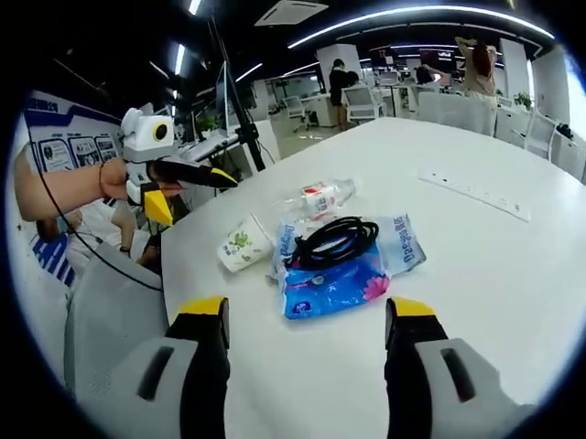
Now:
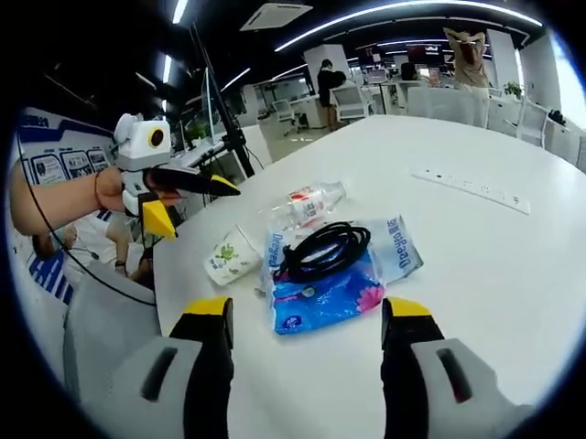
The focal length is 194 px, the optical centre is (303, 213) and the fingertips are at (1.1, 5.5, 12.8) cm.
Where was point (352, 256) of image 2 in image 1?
[360, 248]
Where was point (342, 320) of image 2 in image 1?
[350, 307]
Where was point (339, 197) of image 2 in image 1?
[349, 193]
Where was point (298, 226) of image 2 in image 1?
[308, 219]
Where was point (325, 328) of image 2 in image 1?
[333, 314]
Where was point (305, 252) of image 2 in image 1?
[315, 244]
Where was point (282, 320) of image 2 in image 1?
[292, 305]
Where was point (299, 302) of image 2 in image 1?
[309, 289]
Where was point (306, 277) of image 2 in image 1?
[316, 266]
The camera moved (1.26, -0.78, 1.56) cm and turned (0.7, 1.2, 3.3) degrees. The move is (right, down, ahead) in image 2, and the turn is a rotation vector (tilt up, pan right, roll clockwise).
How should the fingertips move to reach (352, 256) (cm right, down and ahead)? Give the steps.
Match in image 1: (360, 248)
Lens distortion: small
Corrected for the turn = (360, 248) rotated by (-0.7, -1.2, -3.3) degrees = (358, 247)
Shift in y = 247 - 256 = -9 px, too small to triangulate
Depth ≈ 19.7 cm
Right of the camera ≈ 5.2 cm
Down from the camera ≈ 4.5 cm
Offset = (right, down, depth) - fingertips = (5.2, 4.5, 19.7) - (1.1, 5.5, 12.8) = (4.1, -1.0, 6.9) cm
Between the fingers? no
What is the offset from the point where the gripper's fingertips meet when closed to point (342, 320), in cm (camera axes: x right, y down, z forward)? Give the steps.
Match in image 1: (350, 307)
Lens distortion: too large to triangulate
Depth ≈ 18.1 cm
Right of the camera ≈ 4.3 cm
Down from the camera ≈ 11.4 cm
Offset = (right, down, depth) - fingertips = (4.3, 11.4, 18.1) - (1.1, 5.5, 12.8) = (3.2, 5.9, 5.3) cm
Between the fingers? no
